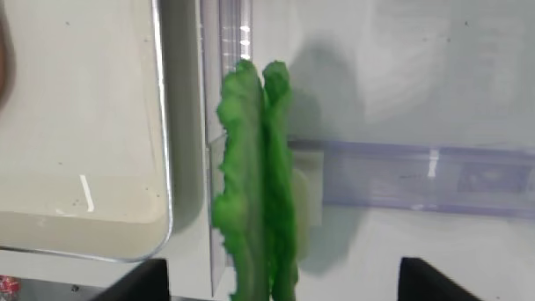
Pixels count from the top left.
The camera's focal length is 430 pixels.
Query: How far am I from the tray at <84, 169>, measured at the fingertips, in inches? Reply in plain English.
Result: Measured from the fingertips, the tray at <84, 169> is 6 in away.
